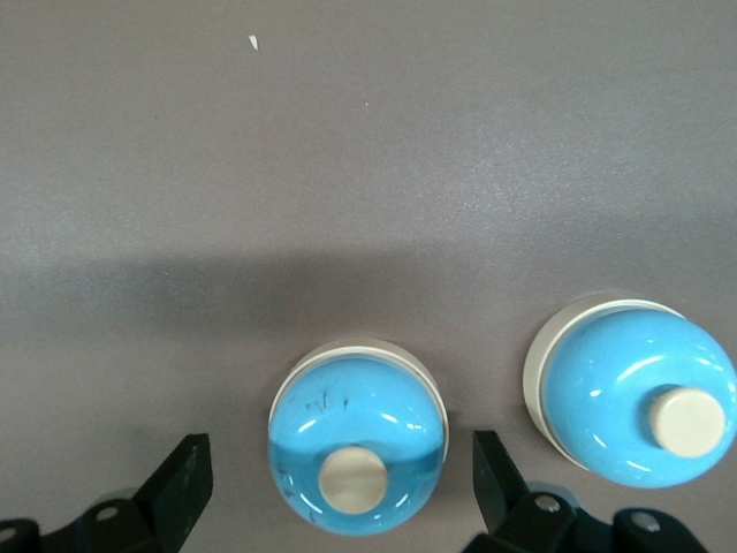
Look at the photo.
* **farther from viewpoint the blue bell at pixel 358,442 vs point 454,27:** point 454,27
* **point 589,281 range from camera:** 16.1 centimetres
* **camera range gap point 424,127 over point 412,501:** 2.9 centimetres
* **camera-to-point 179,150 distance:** 16.1 centimetres
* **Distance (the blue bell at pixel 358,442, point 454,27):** 14.2 centimetres
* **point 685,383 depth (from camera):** 12.7 centimetres
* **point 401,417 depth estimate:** 12.7 centimetres
